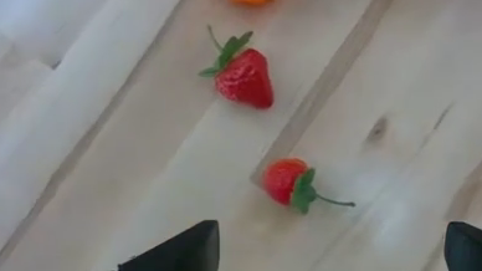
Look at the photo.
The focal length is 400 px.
To wedge a folded napkin into the gap between the thin green stem at x=339, y=203 and the larger strawberry at x=240, y=72, which side of the larger strawberry at x=240, y=72 should it go against, from the camera's view: right or left?
right
Looking at this photo, which side of the thin green stem at x=339, y=203 holds the larger strawberry at x=240, y=72, right or left?
left
